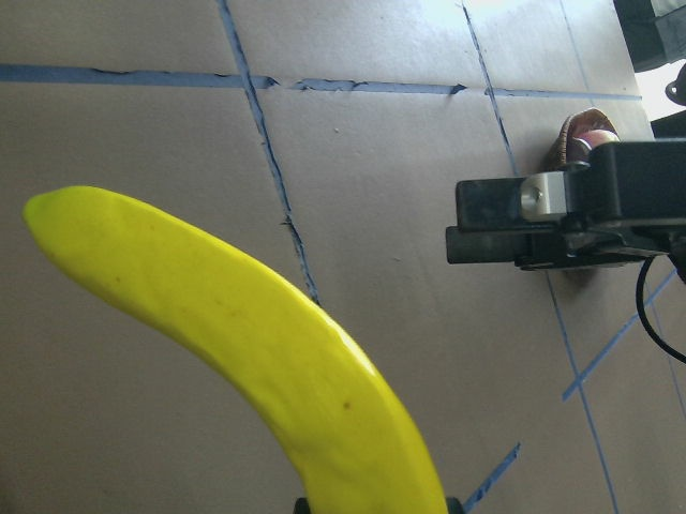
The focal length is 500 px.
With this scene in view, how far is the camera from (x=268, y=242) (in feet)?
1.175

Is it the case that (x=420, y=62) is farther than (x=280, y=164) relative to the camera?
Yes

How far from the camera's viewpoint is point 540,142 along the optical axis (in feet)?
2.376

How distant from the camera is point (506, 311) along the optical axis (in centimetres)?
56.5

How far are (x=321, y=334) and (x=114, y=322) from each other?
0.182 m

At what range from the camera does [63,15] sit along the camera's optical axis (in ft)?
0.953

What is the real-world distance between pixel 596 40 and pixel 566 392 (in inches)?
30.77

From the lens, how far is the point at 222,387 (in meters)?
0.312

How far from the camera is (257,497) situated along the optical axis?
314 mm

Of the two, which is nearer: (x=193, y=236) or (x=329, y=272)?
(x=193, y=236)

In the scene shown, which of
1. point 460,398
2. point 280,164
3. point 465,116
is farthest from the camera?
point 465,116

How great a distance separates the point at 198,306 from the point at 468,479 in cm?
40.1

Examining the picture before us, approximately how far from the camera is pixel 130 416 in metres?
0.272

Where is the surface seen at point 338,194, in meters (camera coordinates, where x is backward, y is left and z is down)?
(-0.417, 0.005, -0.055)

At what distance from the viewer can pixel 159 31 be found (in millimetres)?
332

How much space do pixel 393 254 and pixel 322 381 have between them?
1.056 feet

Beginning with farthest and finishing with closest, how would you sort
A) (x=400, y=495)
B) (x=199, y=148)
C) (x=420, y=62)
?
(x=420, y=62) → (x=199, y=148) → (x=400, y=495)

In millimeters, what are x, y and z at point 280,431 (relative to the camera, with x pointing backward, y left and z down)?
(-137, 17, 47)

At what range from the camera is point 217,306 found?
0.143 metres

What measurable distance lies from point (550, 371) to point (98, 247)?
58.3 centimetres

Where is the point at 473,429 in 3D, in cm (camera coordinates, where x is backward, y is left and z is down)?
(-47.9, -12.4, 16.4)

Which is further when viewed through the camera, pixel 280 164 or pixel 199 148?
pixel 280 164
